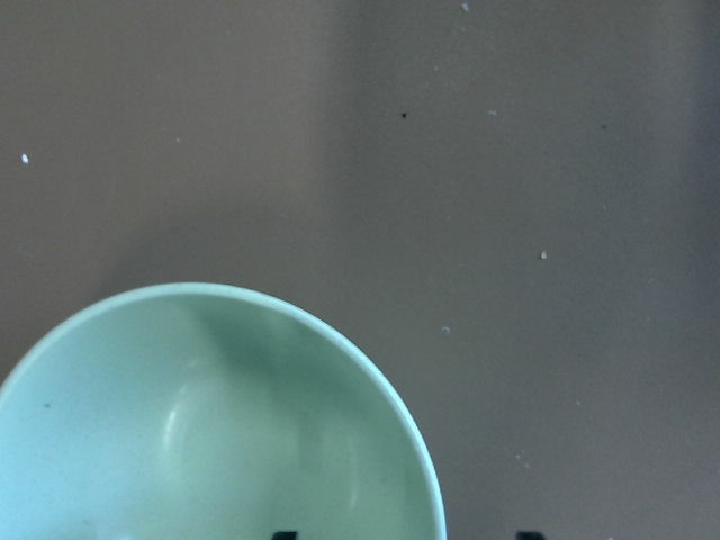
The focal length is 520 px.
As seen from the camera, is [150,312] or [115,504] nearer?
[150,312]

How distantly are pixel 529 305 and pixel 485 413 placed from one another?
0.137ft

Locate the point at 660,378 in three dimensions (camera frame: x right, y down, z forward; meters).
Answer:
(0.104, 0.038, 0.180)

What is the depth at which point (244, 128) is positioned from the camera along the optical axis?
0.196m

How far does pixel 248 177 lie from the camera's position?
0.196 metres

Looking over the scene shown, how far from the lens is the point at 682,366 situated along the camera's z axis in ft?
0.589

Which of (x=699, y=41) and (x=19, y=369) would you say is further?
(x=699, y=41)

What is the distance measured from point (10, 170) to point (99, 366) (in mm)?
99

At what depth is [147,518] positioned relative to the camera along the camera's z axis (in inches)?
7.39

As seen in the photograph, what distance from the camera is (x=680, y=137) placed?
0.180 metres

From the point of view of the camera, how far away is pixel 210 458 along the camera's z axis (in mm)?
193

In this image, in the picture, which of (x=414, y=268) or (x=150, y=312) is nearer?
(x=150, y=312)

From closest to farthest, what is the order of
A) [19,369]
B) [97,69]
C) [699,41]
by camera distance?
[19,369]
[699,41]
[97,69]

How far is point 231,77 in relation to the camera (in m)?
0.197

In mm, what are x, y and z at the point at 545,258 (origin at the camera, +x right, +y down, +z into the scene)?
(65, -4, 185)

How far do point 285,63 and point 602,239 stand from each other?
0.132 meters

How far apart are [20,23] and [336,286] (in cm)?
16.5

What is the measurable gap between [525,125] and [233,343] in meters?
0.128

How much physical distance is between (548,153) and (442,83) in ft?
0.149

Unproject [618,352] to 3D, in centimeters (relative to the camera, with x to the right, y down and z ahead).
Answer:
(9.0, 3.0, 18.2)

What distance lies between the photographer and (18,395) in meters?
0.153

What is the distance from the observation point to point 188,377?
187mm

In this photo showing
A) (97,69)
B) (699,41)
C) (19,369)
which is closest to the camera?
(19,369)
